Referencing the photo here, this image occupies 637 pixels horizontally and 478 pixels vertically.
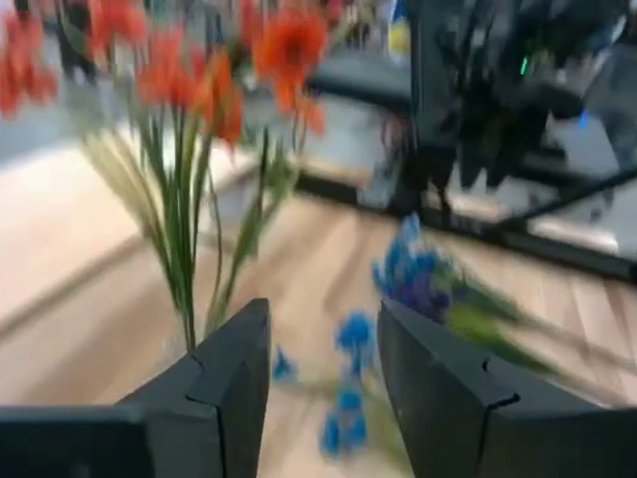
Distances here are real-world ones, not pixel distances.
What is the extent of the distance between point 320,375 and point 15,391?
280 mm

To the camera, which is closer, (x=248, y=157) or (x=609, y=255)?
(x=248, y=157)

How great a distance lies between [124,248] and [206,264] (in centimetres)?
23.8

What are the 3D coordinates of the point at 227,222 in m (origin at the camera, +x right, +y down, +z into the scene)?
(-0.141, -0.026, 0.656)

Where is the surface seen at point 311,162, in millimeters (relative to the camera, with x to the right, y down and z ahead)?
(-17, -158, 894)

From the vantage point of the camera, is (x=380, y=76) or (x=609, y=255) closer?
(x=609, y=255)

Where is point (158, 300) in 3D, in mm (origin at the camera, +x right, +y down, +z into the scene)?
(-186, 72, 486)

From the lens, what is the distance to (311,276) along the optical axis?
57.1cm

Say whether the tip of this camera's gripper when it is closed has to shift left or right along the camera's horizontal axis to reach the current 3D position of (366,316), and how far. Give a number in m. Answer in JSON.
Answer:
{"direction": "right", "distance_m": 0.054}

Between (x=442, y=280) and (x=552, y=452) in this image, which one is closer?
(x=552, y=452)

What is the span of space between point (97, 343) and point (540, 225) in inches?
28.65

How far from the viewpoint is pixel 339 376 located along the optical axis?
432 mm

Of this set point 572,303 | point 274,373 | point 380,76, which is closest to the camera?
point 274,373

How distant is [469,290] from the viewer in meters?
0.559

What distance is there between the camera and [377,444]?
1.220 feet

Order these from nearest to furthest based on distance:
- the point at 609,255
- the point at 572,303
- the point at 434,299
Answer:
the point at 434,299, the point at 572,303, the point at 609,255

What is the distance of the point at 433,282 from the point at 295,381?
0.669ft

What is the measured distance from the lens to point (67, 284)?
10.89 inches

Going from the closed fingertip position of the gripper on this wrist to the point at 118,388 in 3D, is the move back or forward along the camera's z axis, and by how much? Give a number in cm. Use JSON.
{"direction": "forward", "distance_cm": 26.9}

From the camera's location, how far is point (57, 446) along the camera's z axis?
3.4 centimetres

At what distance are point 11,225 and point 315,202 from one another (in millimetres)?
501

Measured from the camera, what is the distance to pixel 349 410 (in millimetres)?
393

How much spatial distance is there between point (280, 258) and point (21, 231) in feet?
1.098

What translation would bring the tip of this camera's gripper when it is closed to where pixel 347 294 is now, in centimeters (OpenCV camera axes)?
(3.3, 5.0, 43.9)

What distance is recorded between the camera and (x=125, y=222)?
1.146ft

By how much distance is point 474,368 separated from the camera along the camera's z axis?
0.233 ft

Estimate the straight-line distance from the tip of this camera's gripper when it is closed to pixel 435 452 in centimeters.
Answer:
4.2
